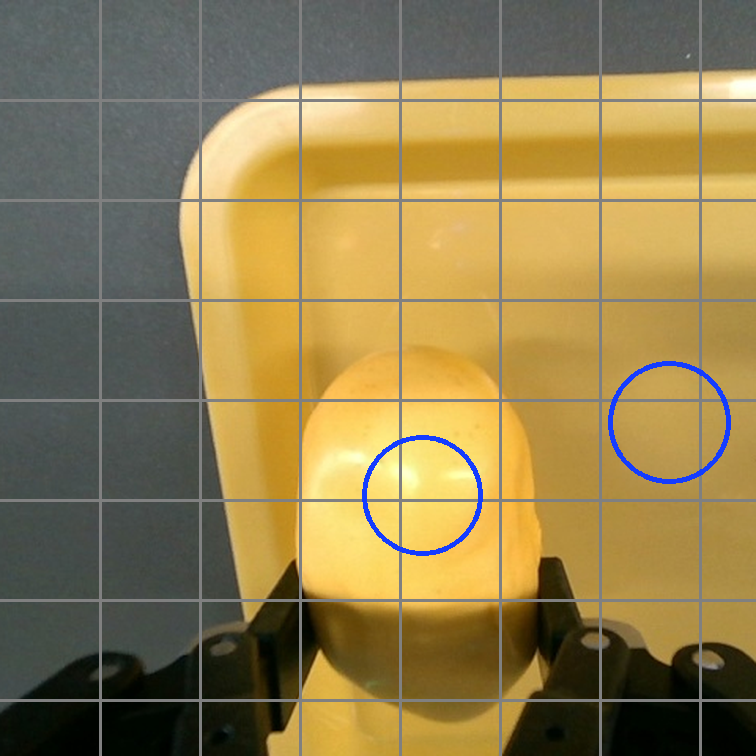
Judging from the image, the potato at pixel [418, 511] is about 8.7 cm long.
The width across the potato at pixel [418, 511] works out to 5.8 cm.
